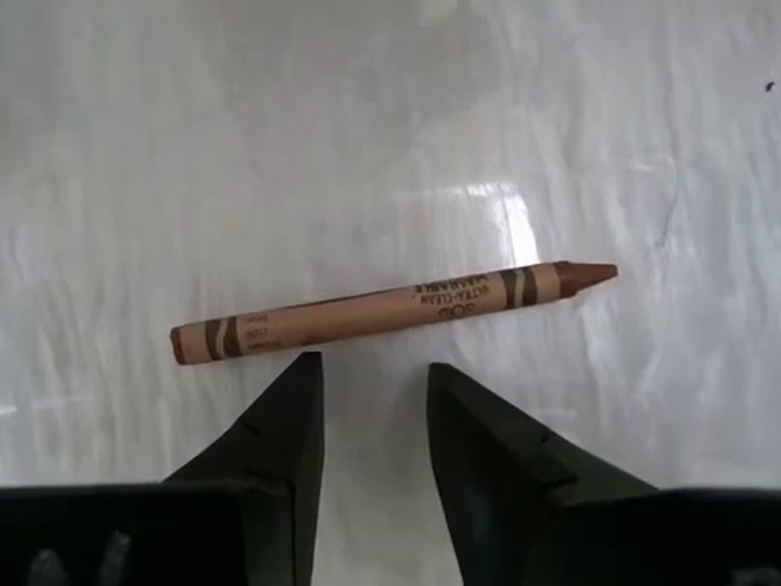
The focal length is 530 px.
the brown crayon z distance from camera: 11cm.
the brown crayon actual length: 9cm.
